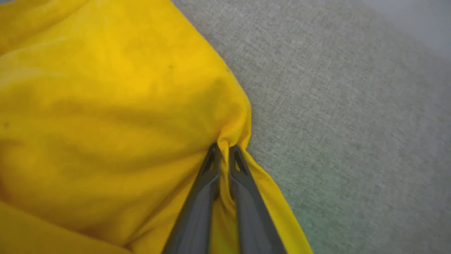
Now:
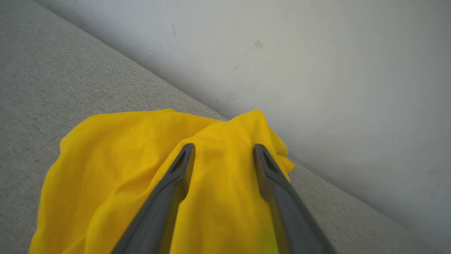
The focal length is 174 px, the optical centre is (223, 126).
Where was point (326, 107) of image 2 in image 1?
out of view
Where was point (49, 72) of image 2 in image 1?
out of view
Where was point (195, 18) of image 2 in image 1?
out of view
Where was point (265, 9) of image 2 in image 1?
out of view
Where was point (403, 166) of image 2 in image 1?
out of view
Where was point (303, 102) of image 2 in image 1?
out of view
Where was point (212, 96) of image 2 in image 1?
out of view
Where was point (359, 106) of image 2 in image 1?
out of view
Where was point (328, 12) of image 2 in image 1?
out of view
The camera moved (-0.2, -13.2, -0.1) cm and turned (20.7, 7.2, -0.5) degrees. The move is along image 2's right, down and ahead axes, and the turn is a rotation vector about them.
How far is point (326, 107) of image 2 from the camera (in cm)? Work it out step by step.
Match in image 1: out of view, so can't triangulate
Depth by eye ~ 20.1 cm
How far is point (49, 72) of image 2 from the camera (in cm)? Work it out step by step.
Match in image 1: out of view, so can't triangulate
Depth by eye ~ 18.4 cm
